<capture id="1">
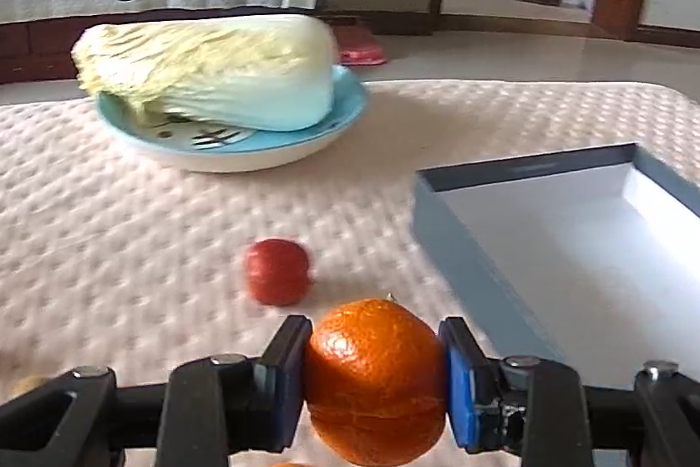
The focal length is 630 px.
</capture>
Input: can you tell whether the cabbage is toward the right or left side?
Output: left
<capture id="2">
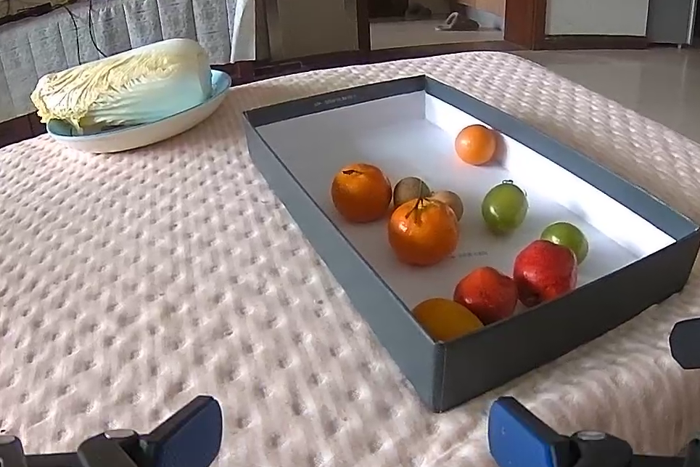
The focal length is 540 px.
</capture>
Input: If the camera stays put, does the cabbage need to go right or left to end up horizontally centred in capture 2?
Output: right
